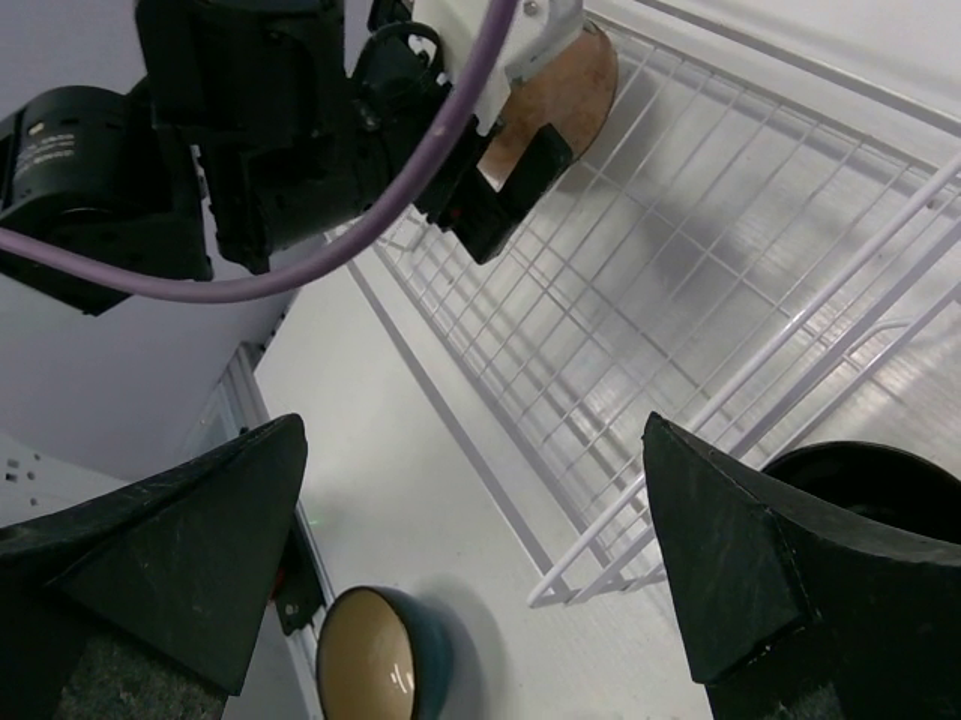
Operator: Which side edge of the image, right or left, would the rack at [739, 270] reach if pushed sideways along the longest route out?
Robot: Left
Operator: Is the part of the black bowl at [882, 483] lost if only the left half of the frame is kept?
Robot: Yes
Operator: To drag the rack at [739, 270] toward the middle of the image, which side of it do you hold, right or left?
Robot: Left
